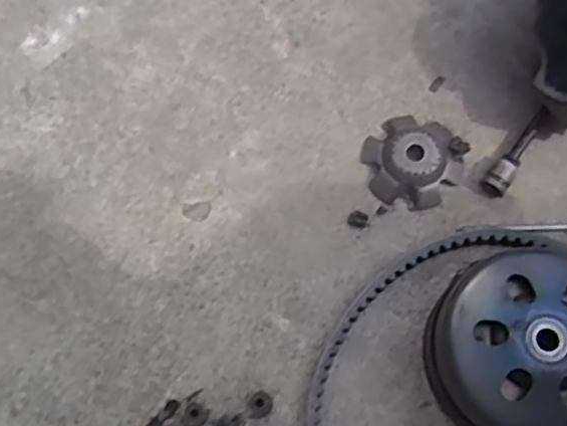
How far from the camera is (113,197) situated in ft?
1.93

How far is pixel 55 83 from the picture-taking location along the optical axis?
24.42 inches

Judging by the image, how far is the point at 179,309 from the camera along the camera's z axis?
1.830 ft

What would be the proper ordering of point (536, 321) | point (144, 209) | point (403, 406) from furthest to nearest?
point (144, 209)
point (403, 406)
point (536, 321)

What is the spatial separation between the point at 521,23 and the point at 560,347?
1.003 ft

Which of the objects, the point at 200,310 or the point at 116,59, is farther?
the point at 116,59

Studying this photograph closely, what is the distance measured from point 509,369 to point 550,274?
2.80 inches

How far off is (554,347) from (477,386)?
0.06 m

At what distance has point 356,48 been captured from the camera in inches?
24.44

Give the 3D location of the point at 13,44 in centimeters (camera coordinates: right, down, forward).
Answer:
(-23.8, -14.9, 63.2)

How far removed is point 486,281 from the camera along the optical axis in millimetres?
480

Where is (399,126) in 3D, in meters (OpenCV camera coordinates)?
(0.096, -0.071, 0.577)

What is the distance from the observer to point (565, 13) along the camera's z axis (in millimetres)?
505

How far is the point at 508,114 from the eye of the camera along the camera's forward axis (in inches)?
23.28

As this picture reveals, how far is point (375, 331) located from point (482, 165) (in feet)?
0.54

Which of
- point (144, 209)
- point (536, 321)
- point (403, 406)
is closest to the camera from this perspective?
point (536, 321)

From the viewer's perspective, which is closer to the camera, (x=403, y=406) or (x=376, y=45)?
(x=403, y=406)

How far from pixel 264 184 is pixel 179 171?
72mm

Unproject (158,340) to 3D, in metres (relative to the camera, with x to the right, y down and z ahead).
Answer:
(-0.098, 0.099, 0.553)

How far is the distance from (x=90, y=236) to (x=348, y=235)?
20.9 centimetres

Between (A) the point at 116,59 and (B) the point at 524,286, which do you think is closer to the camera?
(B) the point at 524,286

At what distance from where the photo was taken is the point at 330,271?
560 millimetres

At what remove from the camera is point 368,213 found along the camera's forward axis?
22.68 inches
